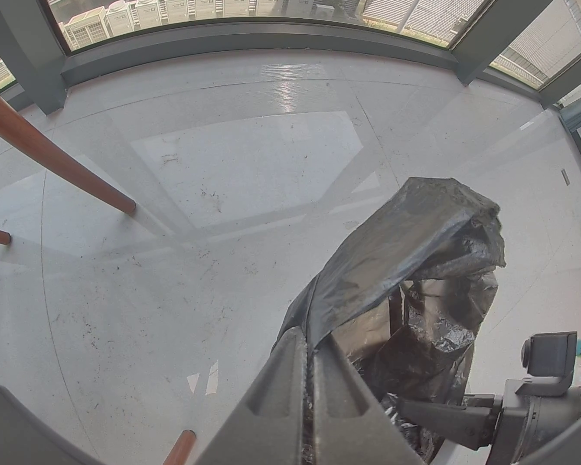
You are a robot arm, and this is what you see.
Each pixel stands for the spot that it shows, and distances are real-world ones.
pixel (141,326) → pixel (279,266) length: 26.2 centimetres
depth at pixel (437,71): 66.3 centimetres
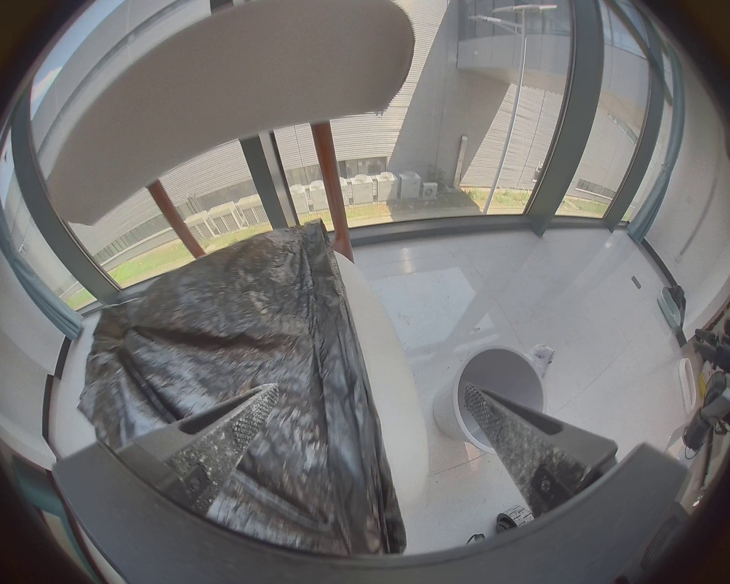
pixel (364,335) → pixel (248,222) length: 84.6 centimetres
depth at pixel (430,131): 63.9 centimetres
